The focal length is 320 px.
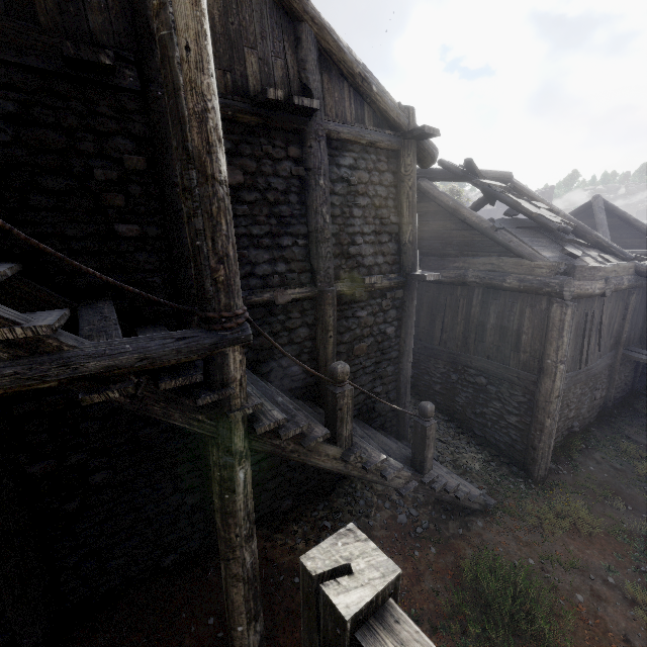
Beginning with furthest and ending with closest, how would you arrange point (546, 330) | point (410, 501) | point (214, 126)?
point (546, 330)
point (410, 501)
point (214, 126)

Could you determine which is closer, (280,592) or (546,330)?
(280,592)

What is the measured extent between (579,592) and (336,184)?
28.6 ft

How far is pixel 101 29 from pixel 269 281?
375 centimetres

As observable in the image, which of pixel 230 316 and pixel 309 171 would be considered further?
pixel 309 171

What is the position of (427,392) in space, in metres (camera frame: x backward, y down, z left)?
(-11.14, 2.38, -3.57)

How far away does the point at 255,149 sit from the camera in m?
5.21

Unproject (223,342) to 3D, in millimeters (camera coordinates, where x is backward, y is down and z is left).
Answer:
(-3129, 181, 963)

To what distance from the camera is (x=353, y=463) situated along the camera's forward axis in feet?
15.0

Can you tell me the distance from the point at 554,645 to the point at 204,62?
29.1 ft

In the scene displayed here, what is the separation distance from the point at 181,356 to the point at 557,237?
1071 cm

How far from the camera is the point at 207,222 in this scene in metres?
2.88

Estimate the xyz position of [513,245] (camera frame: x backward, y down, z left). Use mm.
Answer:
(-8586, -2079, -5031)

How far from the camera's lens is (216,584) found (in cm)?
558

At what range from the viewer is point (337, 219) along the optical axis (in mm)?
6281

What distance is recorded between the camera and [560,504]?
7512 millimetres

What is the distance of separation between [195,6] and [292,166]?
308 centimetres

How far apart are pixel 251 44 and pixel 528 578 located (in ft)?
33.8

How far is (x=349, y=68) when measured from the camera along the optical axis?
5.73m

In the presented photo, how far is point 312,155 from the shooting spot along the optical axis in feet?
18.4

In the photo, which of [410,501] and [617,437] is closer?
[410,501]

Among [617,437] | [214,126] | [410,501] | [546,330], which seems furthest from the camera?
[617,437]

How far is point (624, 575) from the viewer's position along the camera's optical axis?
616cm
